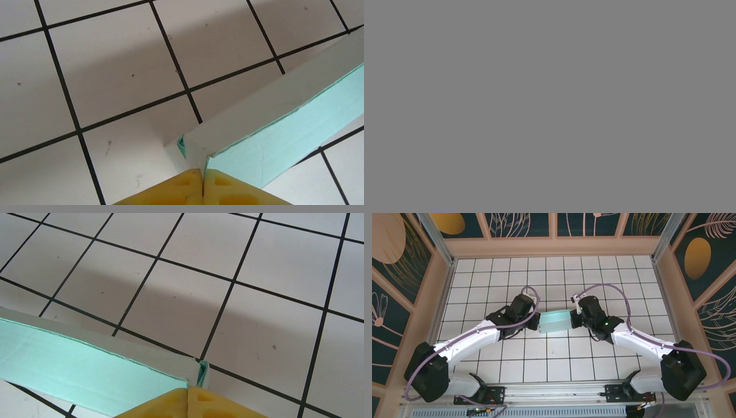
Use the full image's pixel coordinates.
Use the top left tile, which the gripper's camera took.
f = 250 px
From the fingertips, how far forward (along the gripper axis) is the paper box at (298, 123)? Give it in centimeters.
3.6 centimeters
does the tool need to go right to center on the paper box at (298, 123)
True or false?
true
